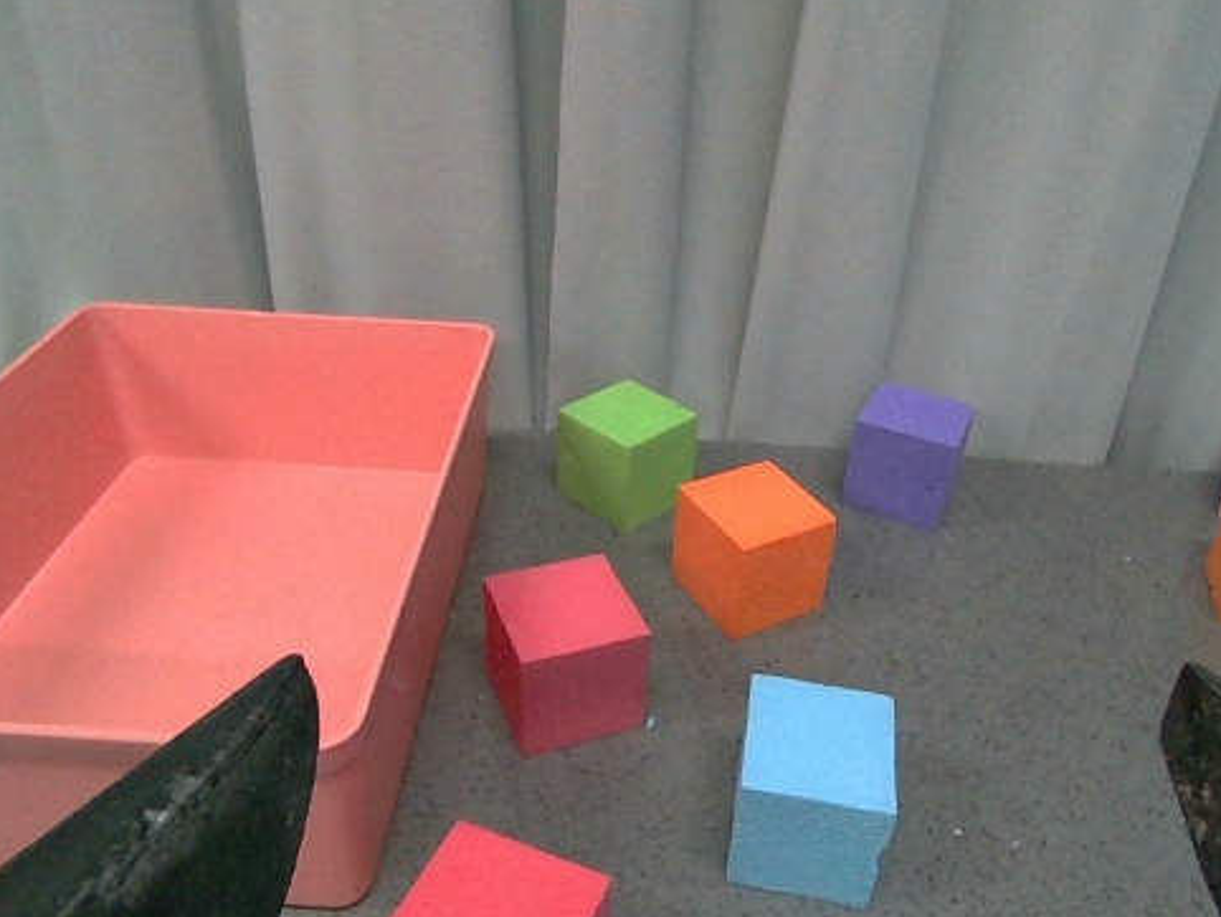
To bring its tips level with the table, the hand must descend 27.6 cm.
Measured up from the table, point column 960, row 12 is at 28.0 cm.
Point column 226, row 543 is 0.0 cm above the table.
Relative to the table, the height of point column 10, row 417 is 8.2 cm.
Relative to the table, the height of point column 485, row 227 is 14.3 cm.
